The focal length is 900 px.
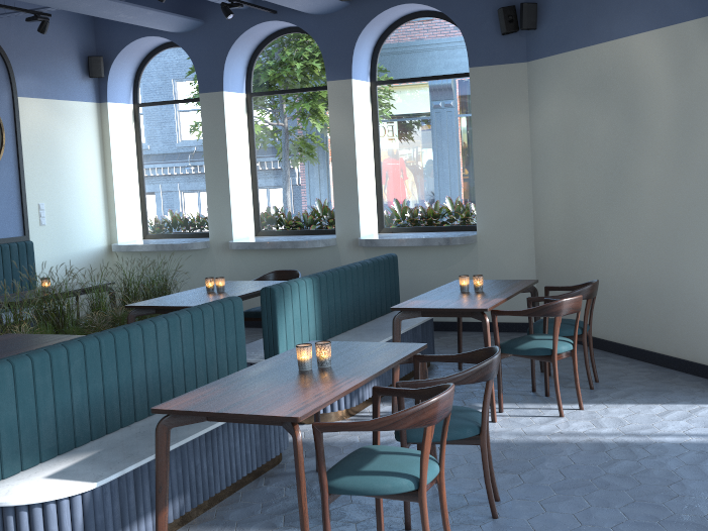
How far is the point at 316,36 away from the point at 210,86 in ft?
4.68

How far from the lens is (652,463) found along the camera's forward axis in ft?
16.0

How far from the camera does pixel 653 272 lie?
712cm

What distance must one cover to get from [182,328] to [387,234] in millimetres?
4874

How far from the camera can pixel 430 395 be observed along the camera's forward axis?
3.87m

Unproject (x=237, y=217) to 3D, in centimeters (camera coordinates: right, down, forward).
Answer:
(-133, -55, 1035)

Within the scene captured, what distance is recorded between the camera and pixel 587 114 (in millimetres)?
7770

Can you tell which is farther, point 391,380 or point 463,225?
point 463,225

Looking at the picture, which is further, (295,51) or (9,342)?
(295,51)

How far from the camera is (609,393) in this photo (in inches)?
253

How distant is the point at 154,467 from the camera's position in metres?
4.21

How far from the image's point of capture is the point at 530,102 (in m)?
8.62

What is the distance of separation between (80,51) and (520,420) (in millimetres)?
7209

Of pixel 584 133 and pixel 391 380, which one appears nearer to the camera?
pixel 391 380

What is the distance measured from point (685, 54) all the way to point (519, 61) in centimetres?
232

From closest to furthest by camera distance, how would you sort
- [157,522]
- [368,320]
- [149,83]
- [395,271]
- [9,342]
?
[157,522], [9,342], [368,320], [395,271], [149,83]

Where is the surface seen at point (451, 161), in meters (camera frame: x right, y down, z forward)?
(1.06, -1.13, 9.58)

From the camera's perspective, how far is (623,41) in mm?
7203

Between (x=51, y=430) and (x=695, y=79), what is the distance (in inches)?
197

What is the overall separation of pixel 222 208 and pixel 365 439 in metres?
5.13

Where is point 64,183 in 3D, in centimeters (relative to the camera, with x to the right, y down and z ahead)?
(-326, -93, 1028)

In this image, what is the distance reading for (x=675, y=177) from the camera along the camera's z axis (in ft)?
22.2

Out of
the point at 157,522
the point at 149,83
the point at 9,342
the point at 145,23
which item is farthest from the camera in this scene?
the point at 149,83
